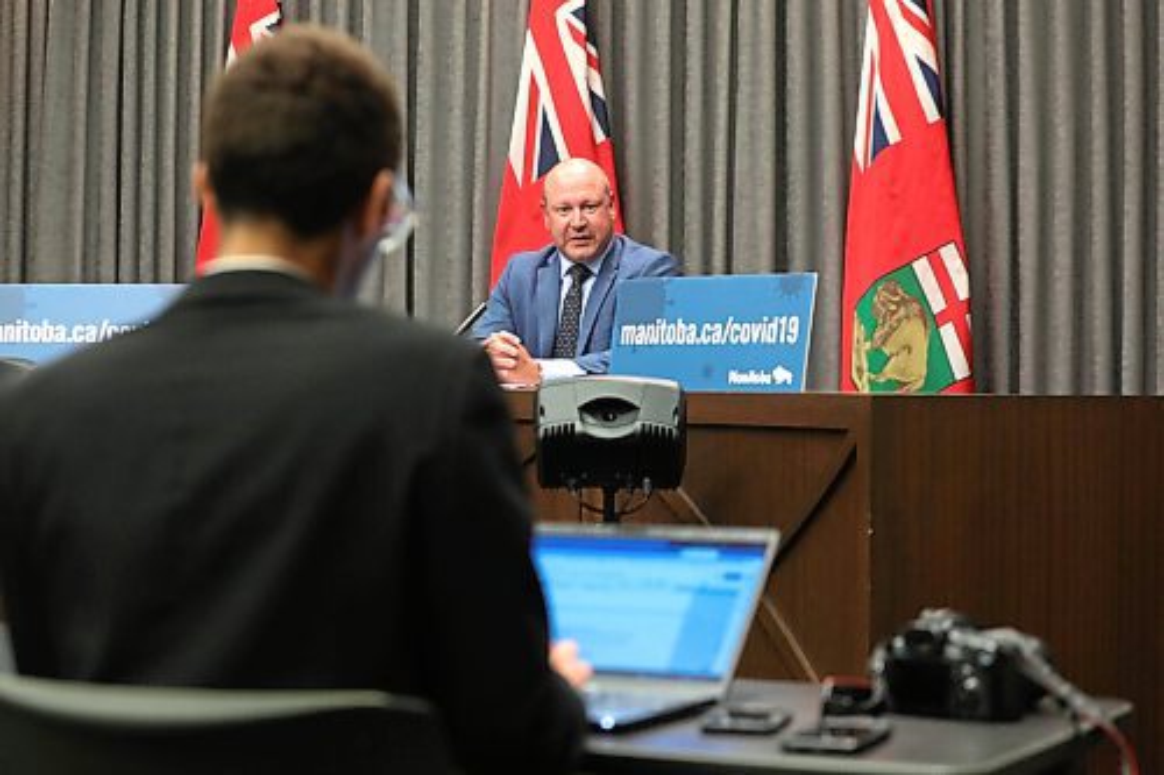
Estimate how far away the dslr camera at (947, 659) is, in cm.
310.4
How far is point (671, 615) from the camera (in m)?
3.207
